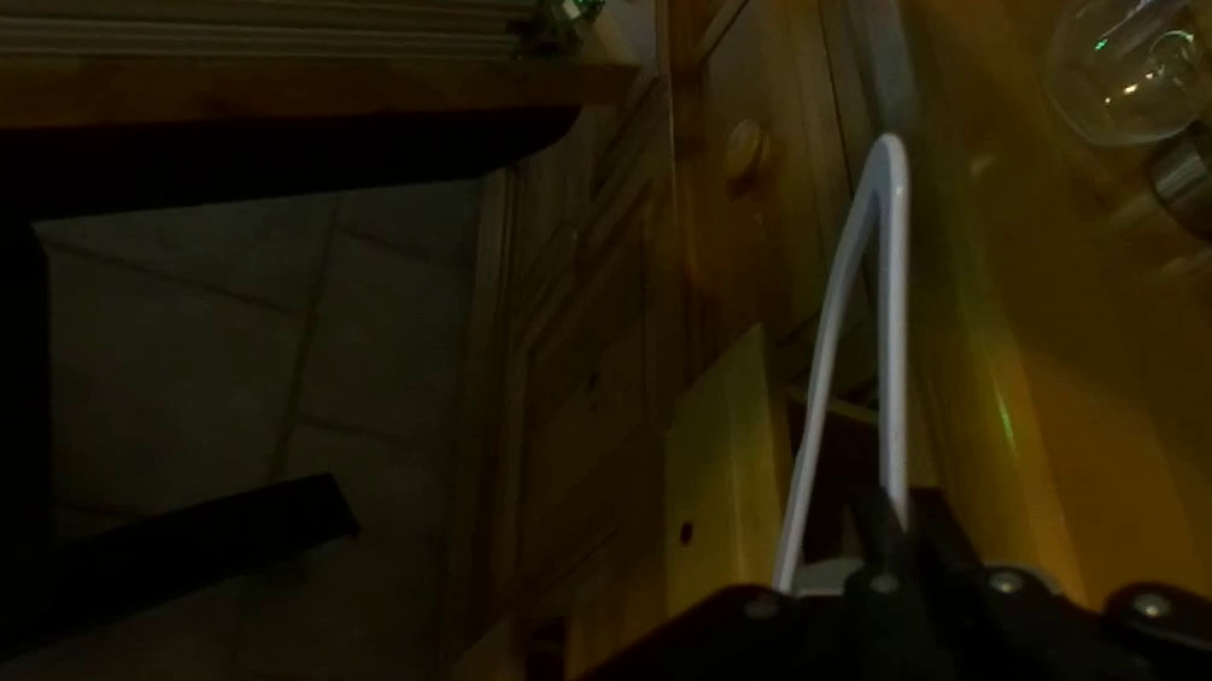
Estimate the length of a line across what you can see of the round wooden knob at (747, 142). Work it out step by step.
Physical span ≈ 4.6 cm
Opposite edges: (742, 182), (750, 119)
Apparent span = √((750 − 742)² + (182 − 119)²) = 64 px
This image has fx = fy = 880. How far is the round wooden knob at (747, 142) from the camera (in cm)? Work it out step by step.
Depth = focal length × physical span / apparent span = 880 × 4.6 / 64 = 63.2 cm
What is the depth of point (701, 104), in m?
0.755
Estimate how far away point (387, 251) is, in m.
1.223
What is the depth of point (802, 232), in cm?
56.8
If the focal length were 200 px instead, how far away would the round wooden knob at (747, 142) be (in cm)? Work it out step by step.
Depth = focal length × physical span / apparent span = 200 × 4.6 / 64 = 14.4 cm
